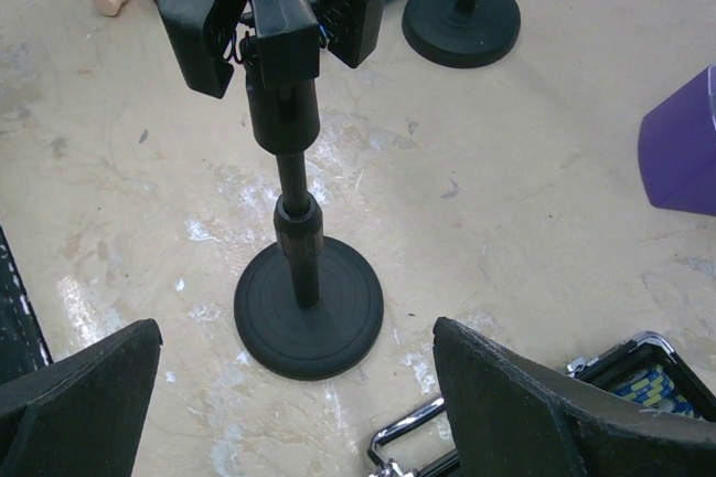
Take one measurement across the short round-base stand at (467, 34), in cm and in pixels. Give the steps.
Physical size ≈ 10.3 cm
Edges: (404, 34), (517, 34)
Size in the image = 517 − 404 = 113 px
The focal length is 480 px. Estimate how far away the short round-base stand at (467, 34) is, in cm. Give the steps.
Depth = focal length × physical size / size in the image = 480 × 10.3 / 113 = 43.8 cm
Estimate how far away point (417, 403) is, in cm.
33.0
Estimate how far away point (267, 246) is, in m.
0.382
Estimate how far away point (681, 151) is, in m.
0.354
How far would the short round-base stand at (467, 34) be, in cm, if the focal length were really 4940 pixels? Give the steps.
Depth = focal length × physical size / size in the image = 4940 × 10.3 / 113 = 450.3 cm
